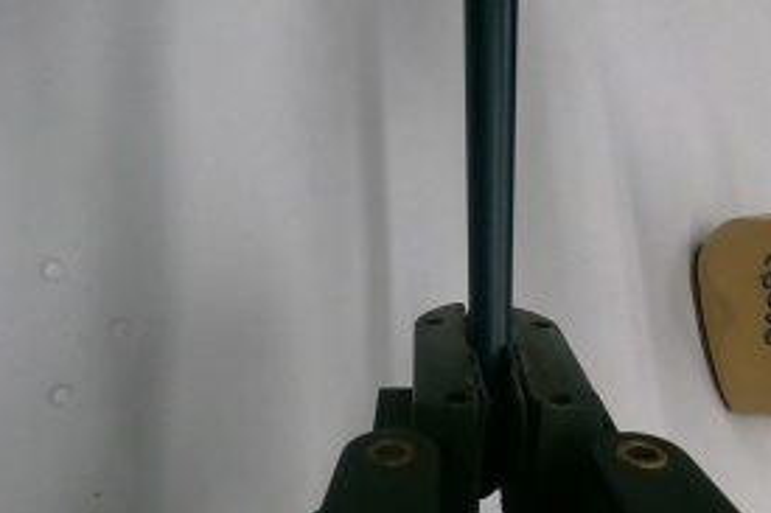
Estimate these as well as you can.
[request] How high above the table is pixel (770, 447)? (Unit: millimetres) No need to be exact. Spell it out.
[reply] zero millimetres
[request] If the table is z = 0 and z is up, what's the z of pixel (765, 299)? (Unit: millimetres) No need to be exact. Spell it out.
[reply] twenty-eight millimetres
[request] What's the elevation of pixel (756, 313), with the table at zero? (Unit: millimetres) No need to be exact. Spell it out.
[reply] twenty-four millimetres
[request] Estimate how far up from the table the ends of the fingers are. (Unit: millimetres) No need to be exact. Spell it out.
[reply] thirty-six millimetres
